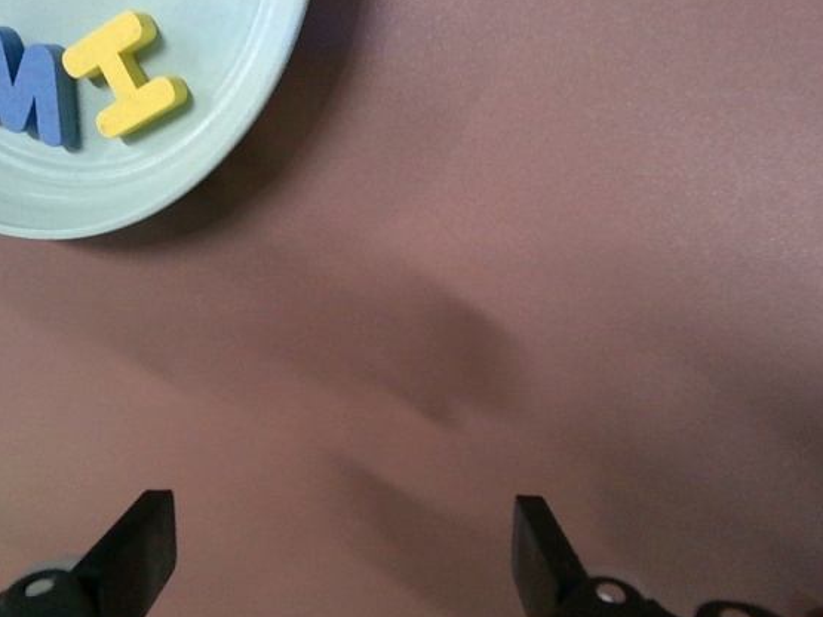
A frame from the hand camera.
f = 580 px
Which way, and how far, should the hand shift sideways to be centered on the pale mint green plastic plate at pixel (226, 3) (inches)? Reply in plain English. 1.4 inches to the left.
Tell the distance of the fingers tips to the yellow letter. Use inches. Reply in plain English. About 6.3 inches straight-line.
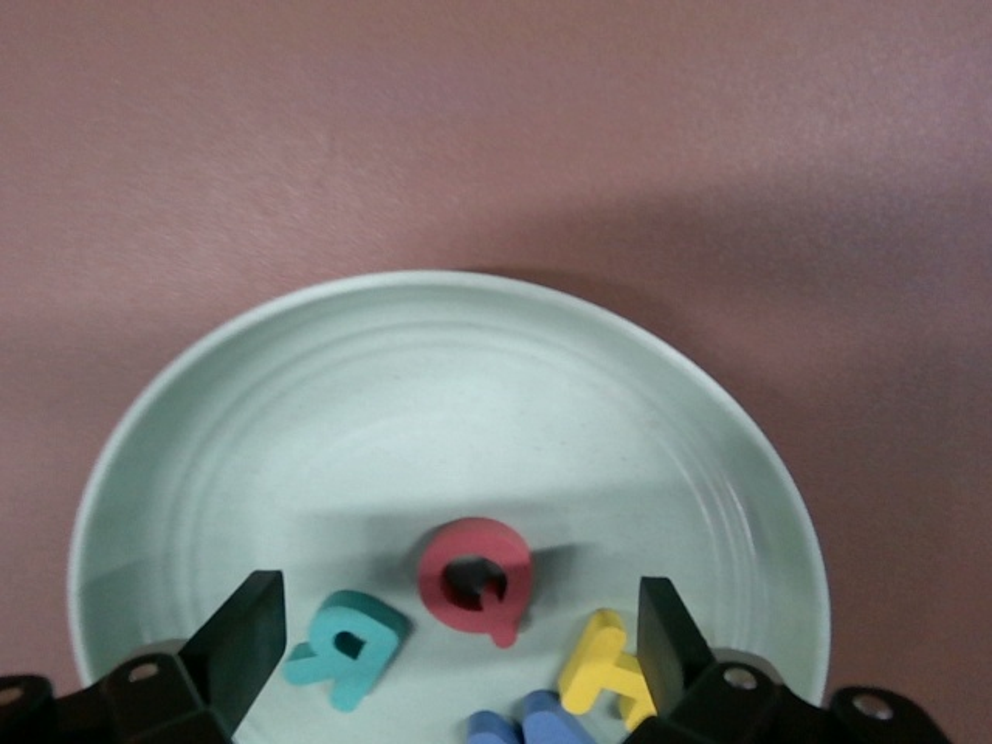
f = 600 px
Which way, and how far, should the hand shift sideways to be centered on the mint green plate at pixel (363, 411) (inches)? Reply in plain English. 1.1 inches to the left.
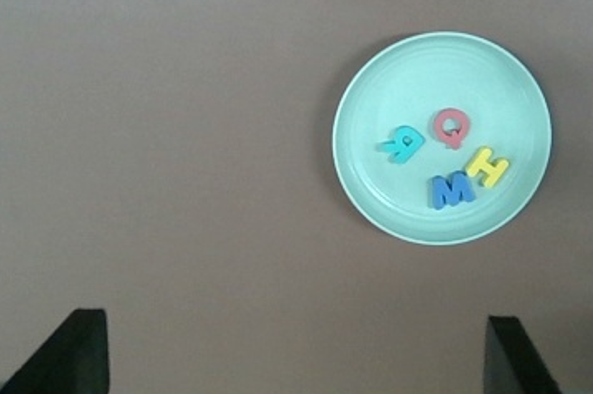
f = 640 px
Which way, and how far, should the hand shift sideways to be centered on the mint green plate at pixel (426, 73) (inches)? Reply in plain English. 3.6 inches to the right.
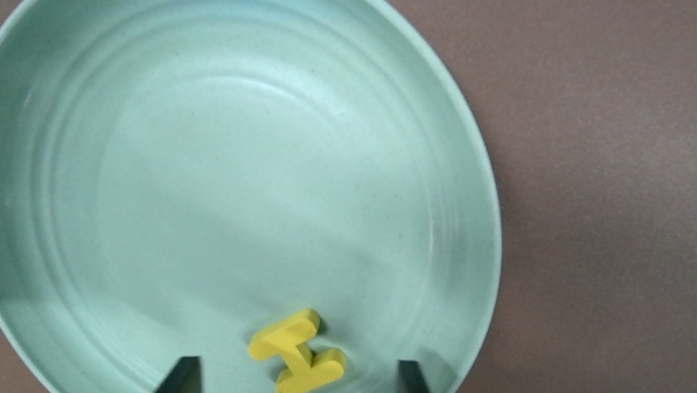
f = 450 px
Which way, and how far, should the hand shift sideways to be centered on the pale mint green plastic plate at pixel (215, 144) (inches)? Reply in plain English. 1.2 inches to the left.
